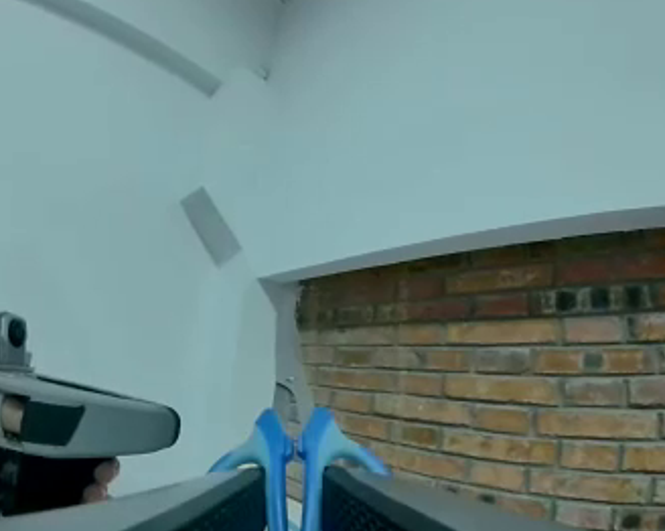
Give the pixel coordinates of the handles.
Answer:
(272, 452)

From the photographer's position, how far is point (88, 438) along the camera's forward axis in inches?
3.87

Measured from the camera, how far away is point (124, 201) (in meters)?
0.75

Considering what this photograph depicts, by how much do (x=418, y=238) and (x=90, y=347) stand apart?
81.2 centimetres

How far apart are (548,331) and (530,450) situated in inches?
9.41

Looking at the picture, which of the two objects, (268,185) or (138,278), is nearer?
(138,278)

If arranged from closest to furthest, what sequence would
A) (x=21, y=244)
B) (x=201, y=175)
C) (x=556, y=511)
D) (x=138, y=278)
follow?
(x=556, y=511) < (x=21, y=244) < (x=138, y=278) < (x=201, y=175)

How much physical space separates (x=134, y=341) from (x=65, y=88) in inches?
31.07

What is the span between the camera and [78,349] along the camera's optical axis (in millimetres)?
573

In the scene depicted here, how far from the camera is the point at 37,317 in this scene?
20.41 inches

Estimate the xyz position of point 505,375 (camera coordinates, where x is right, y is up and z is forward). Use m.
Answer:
(0.363, -0.215, 0.563)

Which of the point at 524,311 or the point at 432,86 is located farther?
the point at 432,86

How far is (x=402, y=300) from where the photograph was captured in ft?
2.49

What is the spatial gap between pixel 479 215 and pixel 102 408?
2.012 ft

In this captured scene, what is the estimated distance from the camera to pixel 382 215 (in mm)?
688

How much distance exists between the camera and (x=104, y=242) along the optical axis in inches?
27.10

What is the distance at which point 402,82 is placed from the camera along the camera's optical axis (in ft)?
2.54

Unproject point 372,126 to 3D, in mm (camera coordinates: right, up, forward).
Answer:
(106, 365, 788)
